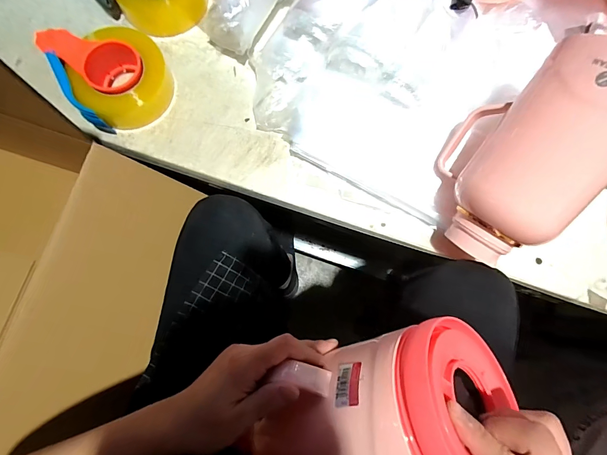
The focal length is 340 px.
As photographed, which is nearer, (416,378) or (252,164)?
(416,378)

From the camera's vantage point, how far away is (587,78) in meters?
0.324

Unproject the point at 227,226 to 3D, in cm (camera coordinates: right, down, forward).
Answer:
(-9.9, -0.2, 43.5)

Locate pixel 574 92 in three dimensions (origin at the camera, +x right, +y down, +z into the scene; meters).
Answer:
(0.265, -0.132, 0.331)

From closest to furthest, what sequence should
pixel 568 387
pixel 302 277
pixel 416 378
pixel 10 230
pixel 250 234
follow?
pixel 416 378, pixel 250 234, pixel 568 387, pixel 10 230, pixel 302 277

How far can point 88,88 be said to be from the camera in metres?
0.452

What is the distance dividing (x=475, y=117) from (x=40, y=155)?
2.897 feet

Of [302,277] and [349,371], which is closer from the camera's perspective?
[349,371]

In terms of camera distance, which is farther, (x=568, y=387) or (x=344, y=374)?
(x=568, y=387)

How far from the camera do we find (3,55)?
1.550ft

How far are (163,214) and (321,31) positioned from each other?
0.363m

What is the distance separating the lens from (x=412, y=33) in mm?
454

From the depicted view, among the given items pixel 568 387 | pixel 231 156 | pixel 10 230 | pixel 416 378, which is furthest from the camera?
pixel 10 230

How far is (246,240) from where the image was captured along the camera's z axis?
0.431 metres

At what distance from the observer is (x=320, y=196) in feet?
1.576

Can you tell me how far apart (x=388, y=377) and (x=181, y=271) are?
29.7 cm

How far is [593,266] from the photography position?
48.0 cm

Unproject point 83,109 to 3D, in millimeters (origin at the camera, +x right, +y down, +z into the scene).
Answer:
(-298, -160, 446)

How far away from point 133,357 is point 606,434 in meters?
0.722

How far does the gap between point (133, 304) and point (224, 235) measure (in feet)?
0.657

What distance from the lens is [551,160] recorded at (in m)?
0.354

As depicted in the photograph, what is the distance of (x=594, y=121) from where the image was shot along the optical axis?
0.334 m

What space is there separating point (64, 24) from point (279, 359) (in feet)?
1.979
